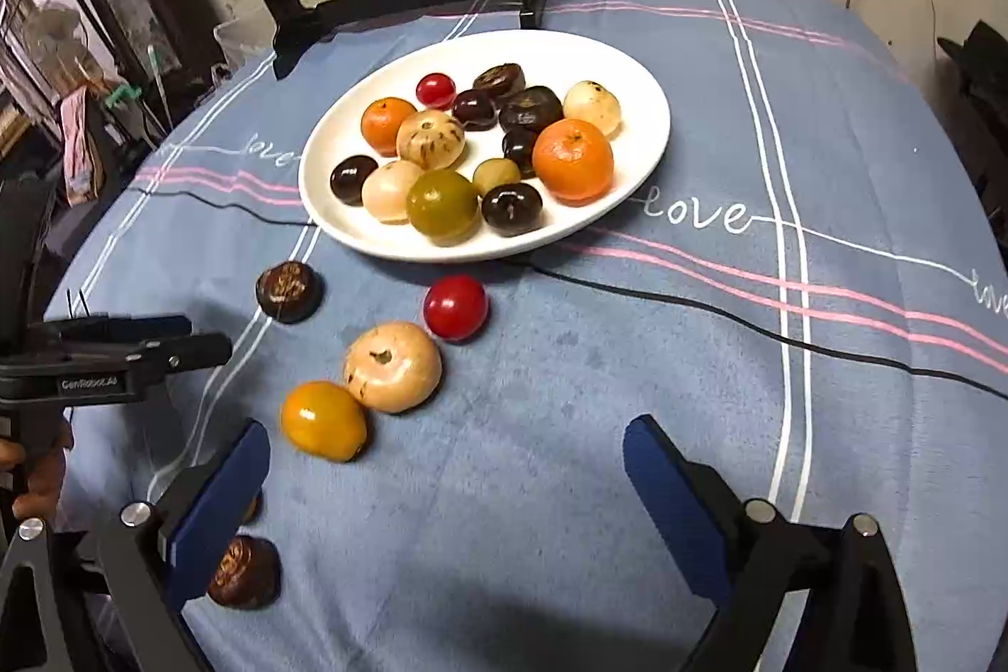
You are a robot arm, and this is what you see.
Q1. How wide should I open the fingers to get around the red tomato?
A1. Roughly 3.3 cm.

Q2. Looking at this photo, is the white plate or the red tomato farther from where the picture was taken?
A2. The white plate, it's more distant.

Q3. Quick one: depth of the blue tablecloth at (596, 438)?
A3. Close to 17.3 cm.

